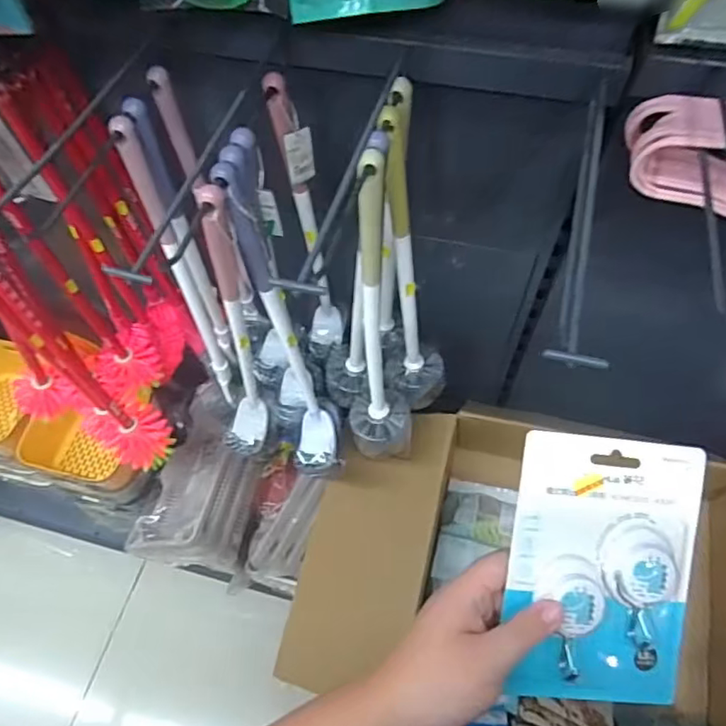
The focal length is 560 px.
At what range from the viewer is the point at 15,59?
0.594 metres

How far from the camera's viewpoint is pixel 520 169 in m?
0.695

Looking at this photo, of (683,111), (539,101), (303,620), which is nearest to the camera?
(683,111)

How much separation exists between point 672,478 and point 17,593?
185.9 cm

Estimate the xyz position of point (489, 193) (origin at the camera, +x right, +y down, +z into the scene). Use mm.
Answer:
(175, -235, 781)

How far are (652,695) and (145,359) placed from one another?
2.596 feet

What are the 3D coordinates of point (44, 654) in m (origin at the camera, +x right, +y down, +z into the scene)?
(-0.951, 0.869, 1.679)

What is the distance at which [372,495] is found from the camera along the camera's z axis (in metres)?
0.905

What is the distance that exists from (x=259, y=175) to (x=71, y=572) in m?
1.669

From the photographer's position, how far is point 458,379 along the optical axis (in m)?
1.047

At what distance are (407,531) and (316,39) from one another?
0.673 metres

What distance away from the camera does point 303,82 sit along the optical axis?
676 mm

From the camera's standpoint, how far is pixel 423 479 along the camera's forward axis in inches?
34.67

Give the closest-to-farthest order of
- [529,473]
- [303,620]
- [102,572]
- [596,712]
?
1. [529,473]
2. [596,712]
3. [303,620]
4. [102,572]

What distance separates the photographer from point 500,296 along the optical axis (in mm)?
891

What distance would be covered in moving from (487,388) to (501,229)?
1.068ft

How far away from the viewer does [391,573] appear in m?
0.867

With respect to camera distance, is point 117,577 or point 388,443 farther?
point 117,577

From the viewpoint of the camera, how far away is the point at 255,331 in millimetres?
925

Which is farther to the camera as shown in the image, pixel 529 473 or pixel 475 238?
pixel 475 238

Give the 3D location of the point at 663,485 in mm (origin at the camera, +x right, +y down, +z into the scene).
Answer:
(206, 84, 386)

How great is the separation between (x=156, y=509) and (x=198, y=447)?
0.518ft

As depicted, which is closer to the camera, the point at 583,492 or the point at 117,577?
the point at 583,492
